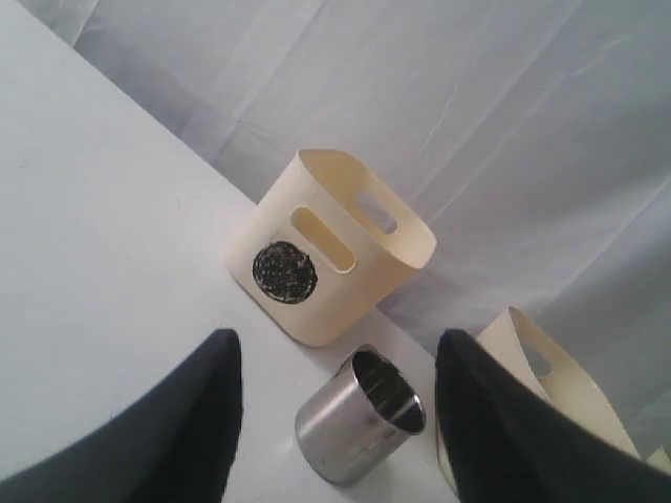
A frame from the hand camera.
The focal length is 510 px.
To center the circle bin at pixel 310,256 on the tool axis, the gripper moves 1 in to the left and 5 in down.
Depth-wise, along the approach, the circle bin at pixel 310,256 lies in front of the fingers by 14 in.
